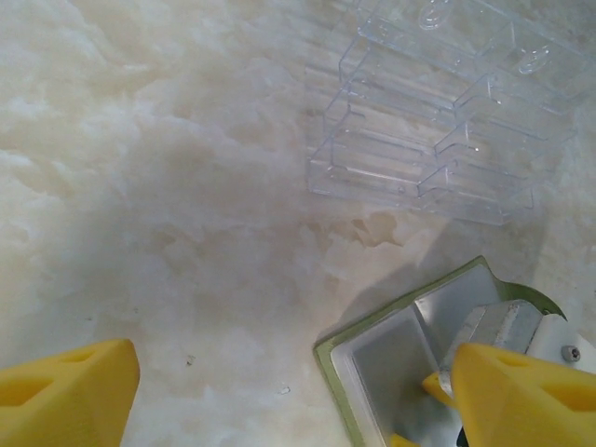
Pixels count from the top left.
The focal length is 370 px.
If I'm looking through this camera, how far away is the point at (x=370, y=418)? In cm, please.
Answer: 21.6 centimetres.
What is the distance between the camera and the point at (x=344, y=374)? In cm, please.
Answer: 22.1 centimetres.
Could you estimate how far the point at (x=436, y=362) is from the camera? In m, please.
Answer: 0.245 metres.
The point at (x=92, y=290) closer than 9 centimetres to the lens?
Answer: No.
